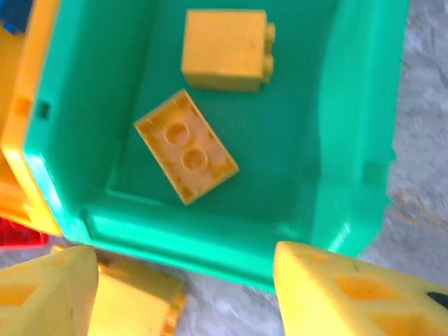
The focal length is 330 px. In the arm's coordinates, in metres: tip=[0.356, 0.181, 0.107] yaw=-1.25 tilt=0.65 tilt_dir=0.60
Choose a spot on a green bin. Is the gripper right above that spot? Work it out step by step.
Green bin: pixel (122, 19)
Spot straight below the gripper: (207, 238)
Error right in the image ~ -0.036 m
Error up in the image ~ 0.101 m
Image right, in the arm's axes = (cos(yaw), sin(yaw)) = (cos(-1.25), sin(-1.25)) = (0.315, -0.949)
Image up, in the arm's axes = (-sin(yaw), cos(yaw)) = (0.949, 0.315)
Move = error right * image right + error up * image up = -0.036 * (0.315, -0.949) + 0.101 * (0.949, 0.315) = (0.085, 0.066) m
Goal = tip + move = (0.356, 0.181) + (0.085, 0.066) = (0.441, 0.247) m
Distance to move = sqrt(0.085**2 + 0.066**2) = 0.108 m
Lined up (within 0.02 m)? 0.108 >= 0.02, so no
